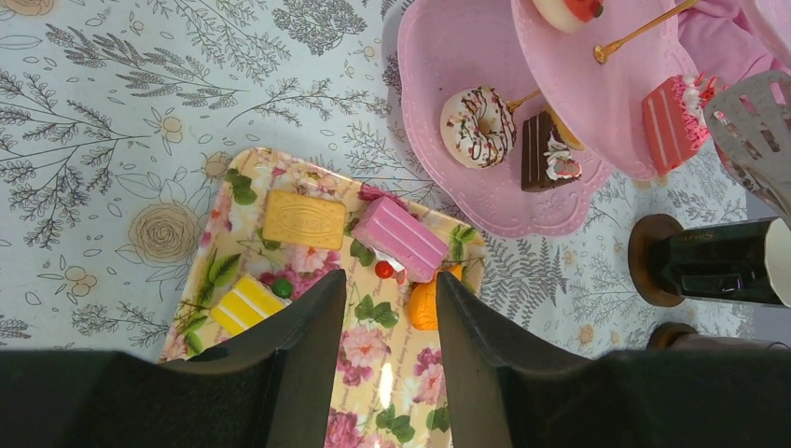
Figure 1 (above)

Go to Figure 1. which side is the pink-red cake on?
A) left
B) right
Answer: B)
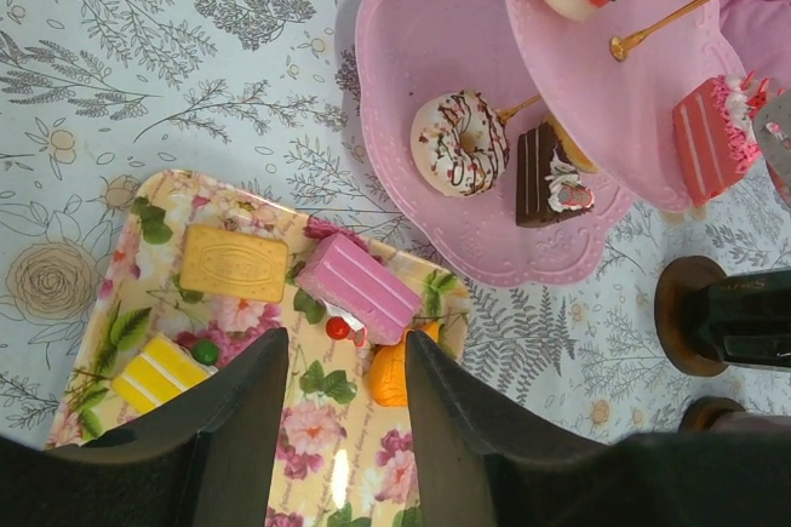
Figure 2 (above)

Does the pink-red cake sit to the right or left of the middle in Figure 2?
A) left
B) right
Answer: B)
